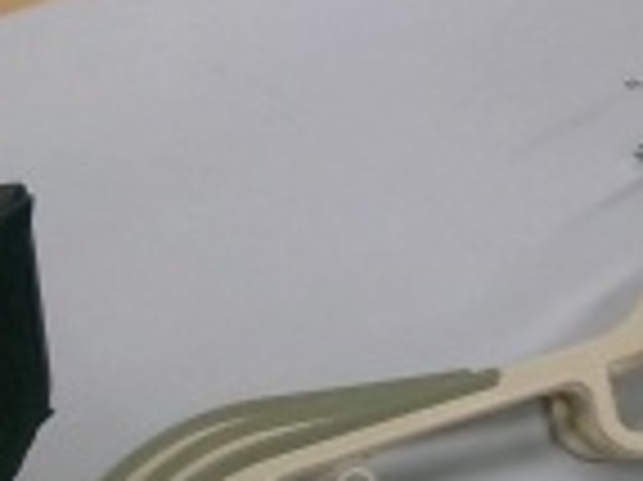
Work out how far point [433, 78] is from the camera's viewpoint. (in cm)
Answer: 42 centimetres.
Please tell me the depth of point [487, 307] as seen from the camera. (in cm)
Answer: 32 centimetres.
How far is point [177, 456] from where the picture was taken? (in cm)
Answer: 28 centimetres.
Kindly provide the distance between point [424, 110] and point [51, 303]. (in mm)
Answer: 167 millimetres.
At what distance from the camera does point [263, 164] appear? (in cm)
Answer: 38 centimetres.
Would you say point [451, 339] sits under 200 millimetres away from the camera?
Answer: No.
